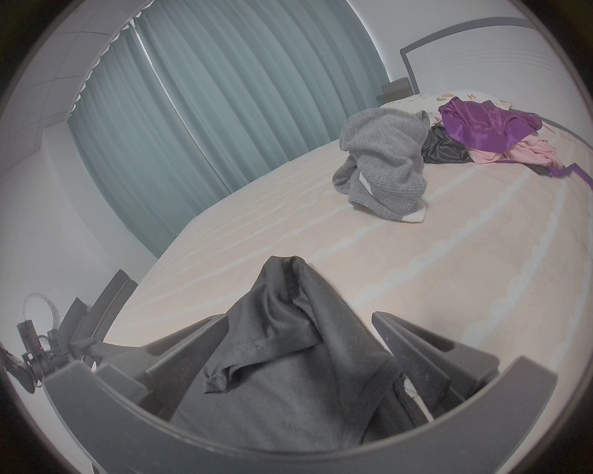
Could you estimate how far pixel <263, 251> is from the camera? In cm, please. 26.9
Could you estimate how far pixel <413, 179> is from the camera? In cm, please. 14.8
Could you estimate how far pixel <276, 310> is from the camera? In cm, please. 12.9
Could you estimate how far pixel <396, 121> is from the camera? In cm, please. 19.8
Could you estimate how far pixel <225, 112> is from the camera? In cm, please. 100.1
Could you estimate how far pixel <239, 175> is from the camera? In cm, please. 130.7
